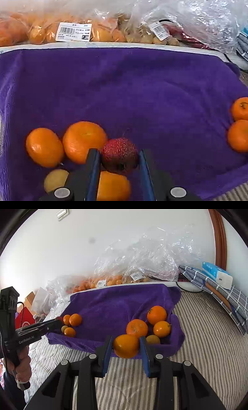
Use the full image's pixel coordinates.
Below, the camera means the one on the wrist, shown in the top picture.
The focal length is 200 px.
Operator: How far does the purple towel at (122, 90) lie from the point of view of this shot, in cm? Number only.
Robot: 25.9
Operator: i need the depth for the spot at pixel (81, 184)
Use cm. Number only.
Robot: 8.4
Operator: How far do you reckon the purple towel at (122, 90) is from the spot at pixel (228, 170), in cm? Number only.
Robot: 16.5
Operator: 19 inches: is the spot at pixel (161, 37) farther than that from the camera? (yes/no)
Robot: No.
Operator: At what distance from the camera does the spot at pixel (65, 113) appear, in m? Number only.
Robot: 0.212
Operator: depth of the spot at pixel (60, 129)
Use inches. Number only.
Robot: 7.7
